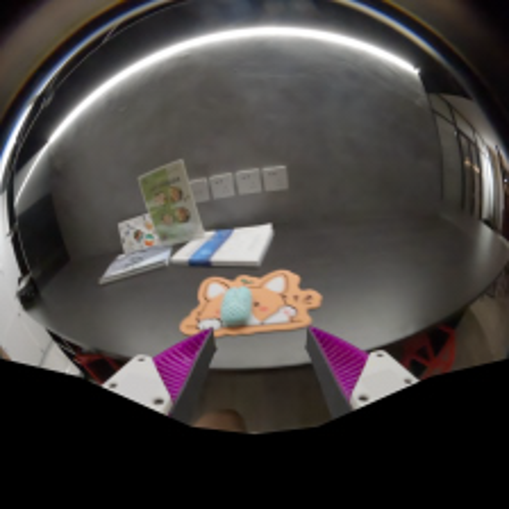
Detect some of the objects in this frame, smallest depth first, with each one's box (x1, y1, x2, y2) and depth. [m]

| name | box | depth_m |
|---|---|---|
| light blue yarn ball | [220, 286, 252, 327] | 0.352 |
| orange cartoon cat placemat | [180, 270, 323, 336] | 0.405 |
| white booklet | [170, 225, 273, 266] | 0.611 |
| white booklet | [100, 245, 173, 284] | 0.668 |
| white wall socket | [261, 166, 289, 191] | 0.717 |
| white wall socket | [236, 168, 261, 195] | 0.730 |
| white wall socket | [209, 173, 236, 200] | 0.734 |
| white wall socket | [191, 177, 211, 202] | 0.742 |
| white booklet | [118, 214, 159, 252] | 0.782 |

